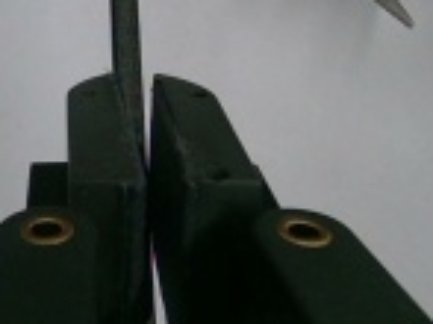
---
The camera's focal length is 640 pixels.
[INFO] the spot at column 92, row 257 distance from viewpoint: 6.7 cm
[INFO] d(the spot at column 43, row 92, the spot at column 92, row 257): 15.0 cm
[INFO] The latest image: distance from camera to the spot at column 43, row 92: 20.6 cm
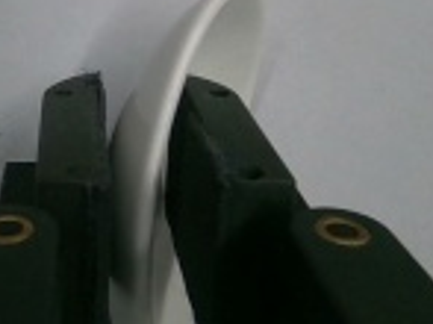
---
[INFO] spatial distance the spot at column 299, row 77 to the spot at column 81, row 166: 7.0 cm
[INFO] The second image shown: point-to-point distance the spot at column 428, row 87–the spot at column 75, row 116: 8.6 cm
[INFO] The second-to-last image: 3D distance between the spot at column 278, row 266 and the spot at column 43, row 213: 2.6 cm
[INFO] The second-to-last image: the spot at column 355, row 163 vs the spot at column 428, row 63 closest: the spot at column 355, row 163
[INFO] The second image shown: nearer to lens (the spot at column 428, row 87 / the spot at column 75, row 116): the spot at column 75, row 116
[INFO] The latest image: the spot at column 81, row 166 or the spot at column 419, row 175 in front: the spot at column 81, row 166
